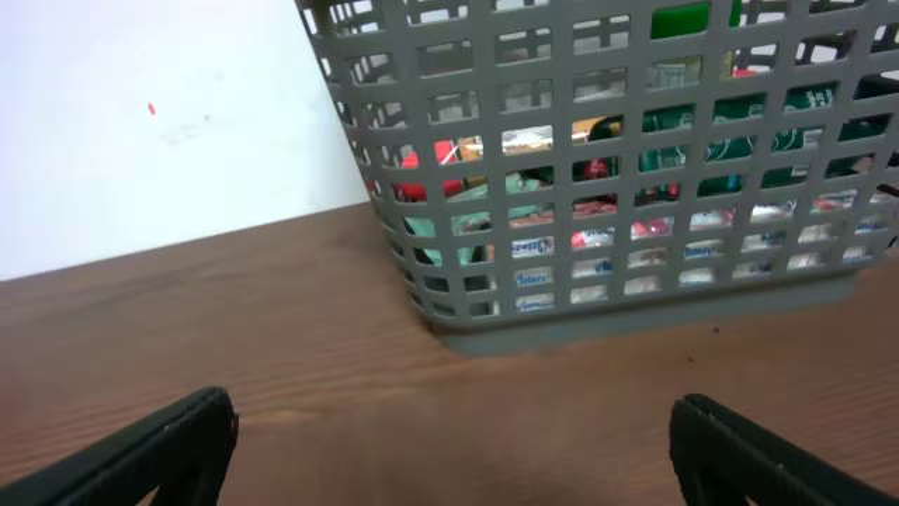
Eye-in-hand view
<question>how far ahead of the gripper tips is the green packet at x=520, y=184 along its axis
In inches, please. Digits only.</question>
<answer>6.9</answer>
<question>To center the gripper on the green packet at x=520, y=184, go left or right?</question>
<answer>right</answer>
